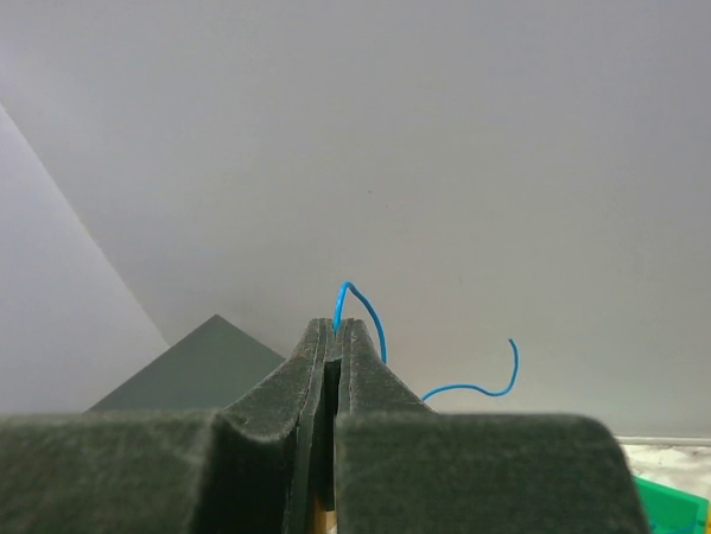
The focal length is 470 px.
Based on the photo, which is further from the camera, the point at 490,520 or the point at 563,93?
the point at 563,93

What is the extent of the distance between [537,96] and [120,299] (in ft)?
2.706

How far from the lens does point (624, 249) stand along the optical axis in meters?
0.597

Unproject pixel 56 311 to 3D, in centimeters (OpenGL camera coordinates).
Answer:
(-52.2, -7.8, -80.8)

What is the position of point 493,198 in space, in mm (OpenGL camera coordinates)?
(183, 91, -619)

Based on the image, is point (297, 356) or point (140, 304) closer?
point (297, 356)

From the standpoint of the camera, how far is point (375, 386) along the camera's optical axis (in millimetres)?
89

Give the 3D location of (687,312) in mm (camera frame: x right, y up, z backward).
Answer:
(445, -61, -614)

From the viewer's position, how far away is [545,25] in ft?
1.633

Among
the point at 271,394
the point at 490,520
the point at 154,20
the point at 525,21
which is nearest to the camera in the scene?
the point at 490,520

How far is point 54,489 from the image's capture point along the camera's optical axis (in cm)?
3.1

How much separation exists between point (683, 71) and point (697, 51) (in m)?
0.020

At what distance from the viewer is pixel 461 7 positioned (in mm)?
515

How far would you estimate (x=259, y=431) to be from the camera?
0.065 meters

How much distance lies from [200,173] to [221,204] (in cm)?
5.9

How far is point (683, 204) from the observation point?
1.793 ft

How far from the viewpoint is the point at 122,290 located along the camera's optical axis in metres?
0.935

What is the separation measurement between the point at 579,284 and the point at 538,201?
139 mm

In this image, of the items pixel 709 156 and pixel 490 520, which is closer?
pixel 490 520

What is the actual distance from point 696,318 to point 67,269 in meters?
1.004

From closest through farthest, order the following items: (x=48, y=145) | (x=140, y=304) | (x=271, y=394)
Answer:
(x=271, y=394) → (x=48, y=145) → (x=140, y=304)

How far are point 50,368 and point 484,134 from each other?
786 millimetres

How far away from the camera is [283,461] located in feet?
0.150
